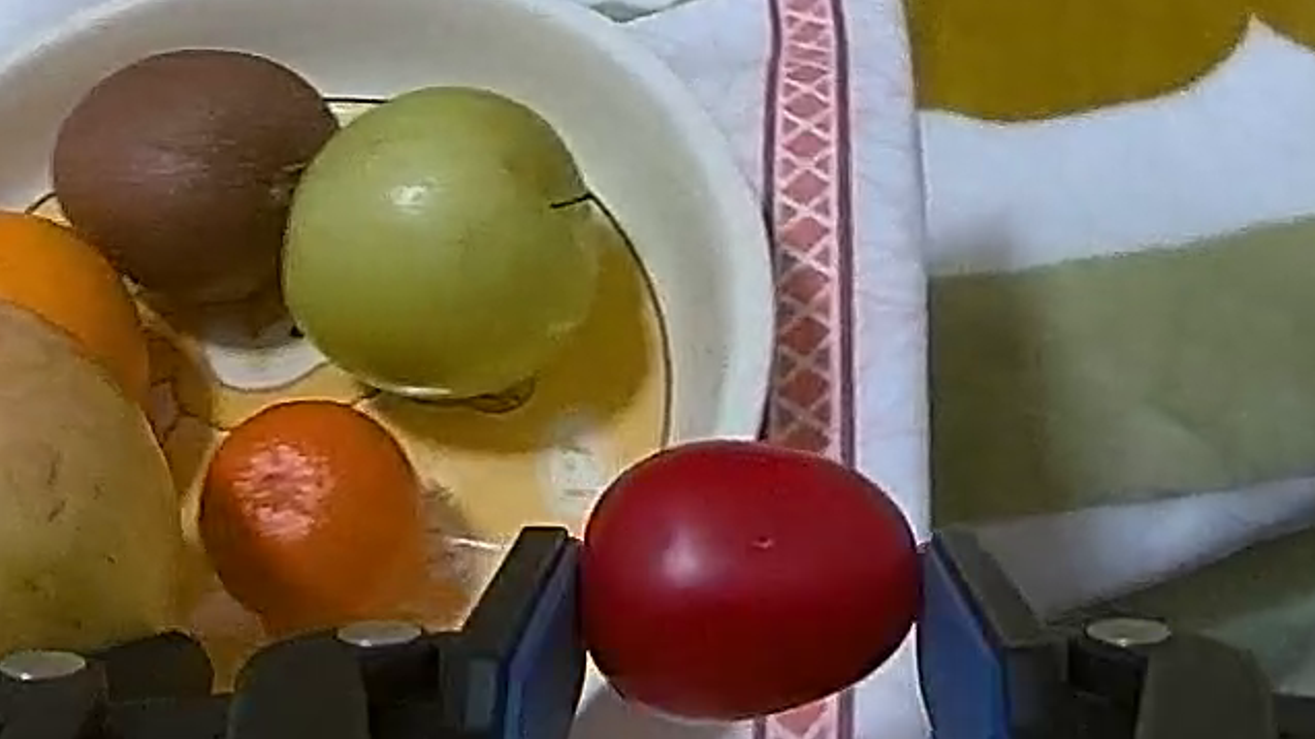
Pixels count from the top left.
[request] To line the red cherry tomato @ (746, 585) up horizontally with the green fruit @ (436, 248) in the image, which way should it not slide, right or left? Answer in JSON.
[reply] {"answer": "right"}
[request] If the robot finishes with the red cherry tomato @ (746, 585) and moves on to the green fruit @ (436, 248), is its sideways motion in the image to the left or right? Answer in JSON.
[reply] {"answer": "left"}
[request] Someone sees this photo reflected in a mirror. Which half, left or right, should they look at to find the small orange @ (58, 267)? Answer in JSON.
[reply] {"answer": "right"}
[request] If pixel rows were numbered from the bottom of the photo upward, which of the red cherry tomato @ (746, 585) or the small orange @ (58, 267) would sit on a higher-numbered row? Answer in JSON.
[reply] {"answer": "the small orange"}
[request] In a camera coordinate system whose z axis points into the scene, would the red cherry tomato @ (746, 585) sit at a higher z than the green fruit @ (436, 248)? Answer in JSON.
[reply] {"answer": "no"}
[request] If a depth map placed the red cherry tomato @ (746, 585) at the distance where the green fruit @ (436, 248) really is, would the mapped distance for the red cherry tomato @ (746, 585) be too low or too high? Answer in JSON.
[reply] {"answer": "too high"}
